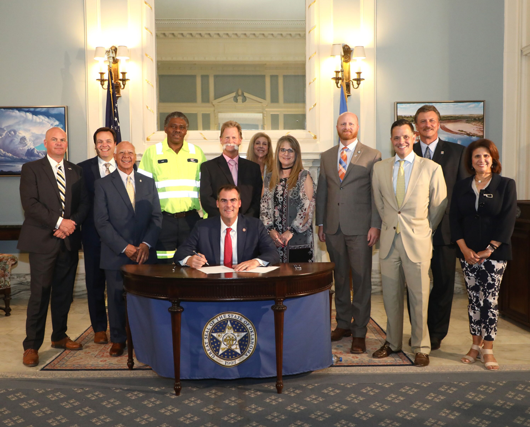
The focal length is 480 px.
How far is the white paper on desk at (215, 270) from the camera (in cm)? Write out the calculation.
Endpoints: (200, 270), (233, 269)
Physical span ≈ 20.9 cm
Apparent span = sqrt((233 - 200)^2 + (270 - 269)^2) = 33 px
Depth = focal length * physical span / apparent span = 480 * 20.9 / 33 = 304.0 cm
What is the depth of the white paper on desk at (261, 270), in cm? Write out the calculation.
Endpoints: (243, 271), (279, 267)
Physical span ≈ 22.5 cm
Apparent span = sqrt((279 - 243)^2 + (271 - 267)^2) = 36 px
Depth = focal length * physical span / apparent span = 480 * 22.5 / 36 = 300.0 cm
